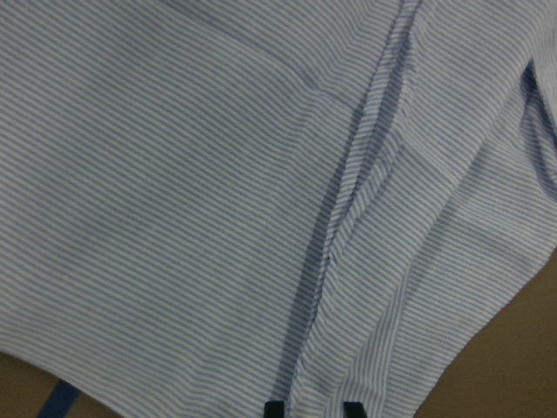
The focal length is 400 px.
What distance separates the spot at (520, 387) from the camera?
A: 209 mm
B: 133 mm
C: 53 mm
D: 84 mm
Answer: A
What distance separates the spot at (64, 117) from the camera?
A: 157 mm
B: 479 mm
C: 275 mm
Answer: A
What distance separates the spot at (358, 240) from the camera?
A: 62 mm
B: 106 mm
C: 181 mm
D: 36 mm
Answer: C
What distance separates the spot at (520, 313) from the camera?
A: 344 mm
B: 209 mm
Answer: B
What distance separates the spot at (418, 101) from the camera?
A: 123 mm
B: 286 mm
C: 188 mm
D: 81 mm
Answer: C
